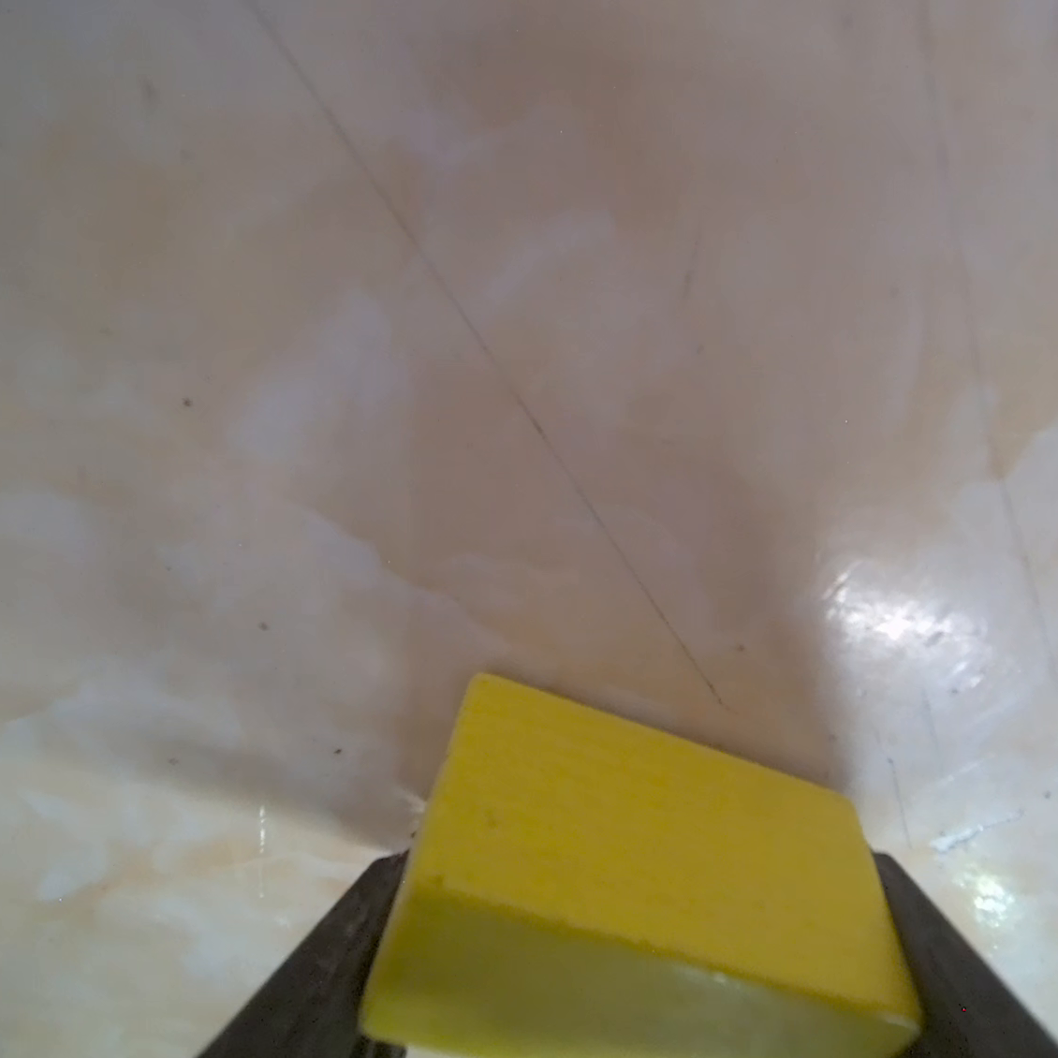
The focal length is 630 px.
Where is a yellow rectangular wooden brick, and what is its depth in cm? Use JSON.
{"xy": [644, 938], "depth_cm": 6.5}
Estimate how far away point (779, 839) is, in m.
0.081
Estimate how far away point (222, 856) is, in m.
0.101
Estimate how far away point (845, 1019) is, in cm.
6.9
